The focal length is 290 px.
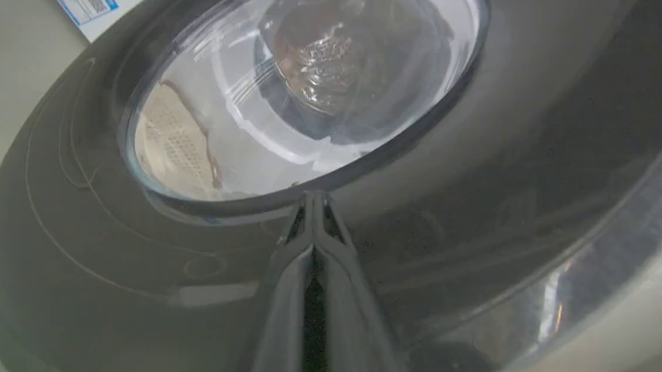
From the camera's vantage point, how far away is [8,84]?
1.287 ft

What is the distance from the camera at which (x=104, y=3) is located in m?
0.465

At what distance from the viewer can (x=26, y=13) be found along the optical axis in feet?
1.348

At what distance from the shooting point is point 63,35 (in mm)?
467

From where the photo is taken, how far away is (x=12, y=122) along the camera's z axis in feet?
1.303
